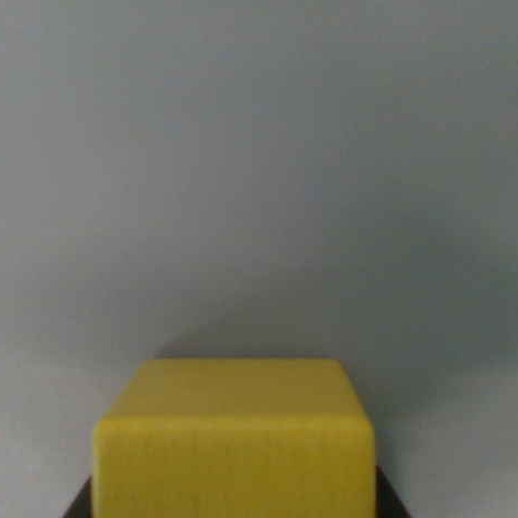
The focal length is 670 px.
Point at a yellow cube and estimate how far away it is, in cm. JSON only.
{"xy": [204, 438], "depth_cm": 10.0}
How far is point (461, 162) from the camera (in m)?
0.138
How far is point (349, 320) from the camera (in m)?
0.144
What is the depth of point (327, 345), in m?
0.145
